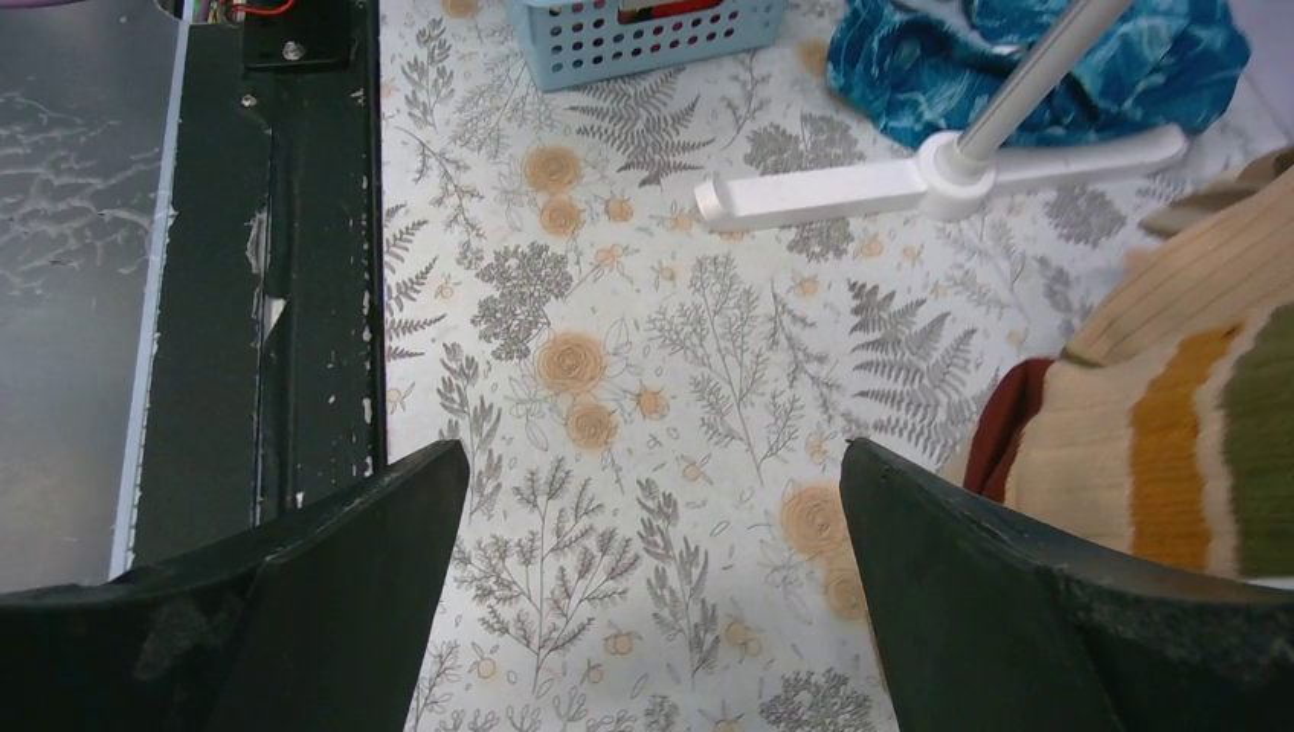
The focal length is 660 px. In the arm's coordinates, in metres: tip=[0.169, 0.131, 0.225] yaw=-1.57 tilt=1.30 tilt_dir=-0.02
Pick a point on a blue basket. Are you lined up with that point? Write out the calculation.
Blue basket: pixel (582, 46)
Going straight down, the gripper lands at: (623, 578)
Error right in the image ≈ -0.035 m
Error up in the image ≈ 0.346 m
Image right, in the arm's axes = (cos(yaw), sin(yaw)) = (cos(-1.57), sin(-1.57)) = (0.001, -1.000)
Image up, in the arm's axes = (-sin(yaw), cos(yaw)) = (1.000, 0.001)
Move = error right × image right + error up × image up = -0.035 × (0.001, -1.000) + 0.346 × (1.000, 0.001) = (0.346, 0.035) m
Target = tip + move = (0.169, 0.131) + (0.346, 0.035) = (0.515, 0.166) m
Length of the move = √(0.346² + 0.035²) = 0.348 m
Lined up (within 0.02 m)? 0.348 ≥ 0.02, so no
